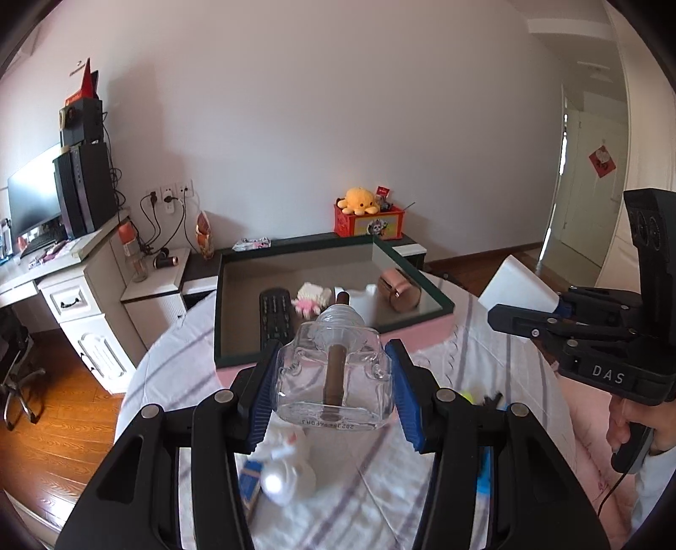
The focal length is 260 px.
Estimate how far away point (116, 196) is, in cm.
91.9
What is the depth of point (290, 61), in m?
0.93
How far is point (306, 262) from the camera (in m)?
0.46
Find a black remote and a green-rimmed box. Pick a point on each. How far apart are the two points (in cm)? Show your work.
Black remote: at (275, 300), depth ≈ 35.9 cm
Green-rimmed box: at (350, 262), depth ≈ 48.8 cm
Gap across the image ≈ 12.9 cm
Depth gap = 48.8 - 35.9 = 12.9 cm
Distance = √(gap across the image² + depth gap²) = √(12.9² + 12.9²) = 18.2 cm
